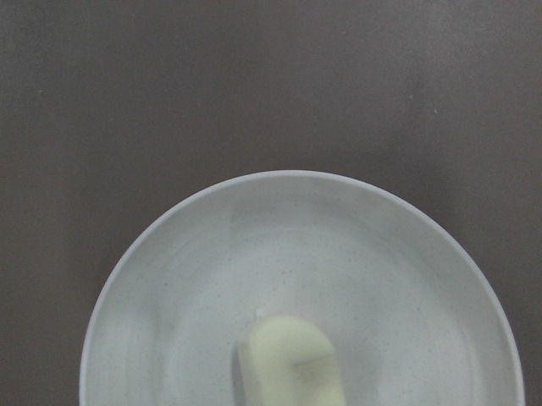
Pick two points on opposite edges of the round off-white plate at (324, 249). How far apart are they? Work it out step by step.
Real span ≈ 17.5 cm
Edges: (104, 288), (490, 288)
Span in pixels = 490 - 104 = 386 px
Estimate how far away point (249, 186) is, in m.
0.186
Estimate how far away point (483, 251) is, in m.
0.194
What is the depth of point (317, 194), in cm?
18.7
